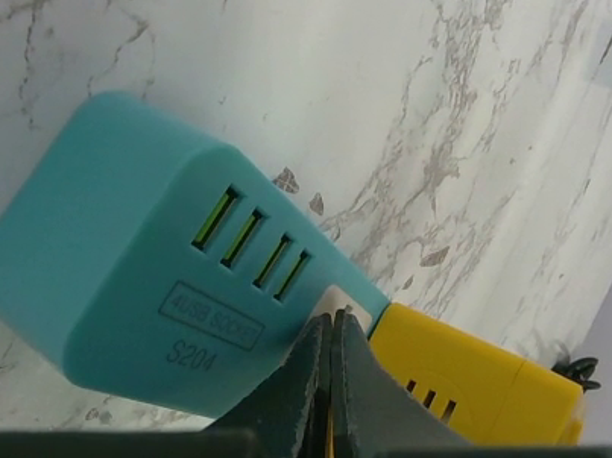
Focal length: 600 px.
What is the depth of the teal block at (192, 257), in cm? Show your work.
Actual size ≈ 4.9 cm
Opposite edges: (78, 386), (265, 176)
Size in pixels = √((265 − 78)² + (386 − 176)²) = 281 px
Depth = focal length × actual size ÷ size in pixels = 600 × 4.9 ÷ 281 = 10.5 cm
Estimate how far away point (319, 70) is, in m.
0.159
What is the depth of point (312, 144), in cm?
17.0
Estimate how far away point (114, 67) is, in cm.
11.3
